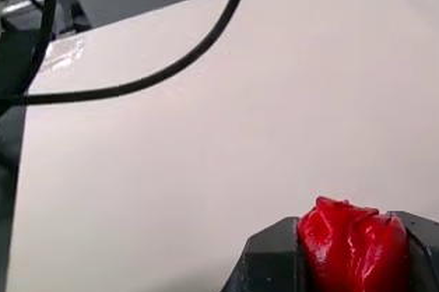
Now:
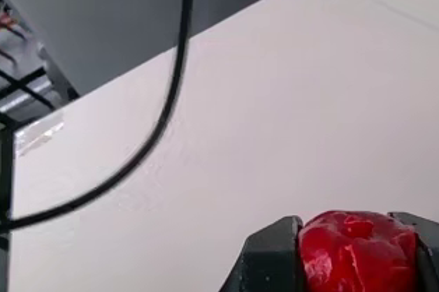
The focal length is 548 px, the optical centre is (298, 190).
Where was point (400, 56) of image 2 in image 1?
[420, 54]
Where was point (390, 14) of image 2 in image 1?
[418, 11]
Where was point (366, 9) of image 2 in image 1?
[396, 0]
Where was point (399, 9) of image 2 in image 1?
[427, 7]
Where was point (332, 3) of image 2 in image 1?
out of view
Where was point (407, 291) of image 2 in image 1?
on the gripper
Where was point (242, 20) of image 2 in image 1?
out of view
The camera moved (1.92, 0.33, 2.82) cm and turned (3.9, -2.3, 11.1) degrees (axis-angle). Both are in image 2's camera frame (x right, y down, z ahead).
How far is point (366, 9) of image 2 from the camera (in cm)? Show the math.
In image 1: (396, 0)
Lens distortion: small
With the camera's turn undone = (396, 0) rotated by (-3.9, 2.3, -11.1) degrees = (382, 23)
Disparity in x = 382 − 366 = 16 px
Pixels from centre = 382 − 298 = 84 px
Depth = (focal length × move right − pixels from centre × move ahead) ÷ disparity = (548 × 1.92 − 84 × 2.82) ÷ 16 = (1052.16 − 236.88) ÷ 16 = 815.28 ÷ 16 = 51.0 cm
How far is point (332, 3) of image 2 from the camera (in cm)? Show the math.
In image 1: out of view, so can't triangulate
Depth ≈ 55.2 cm
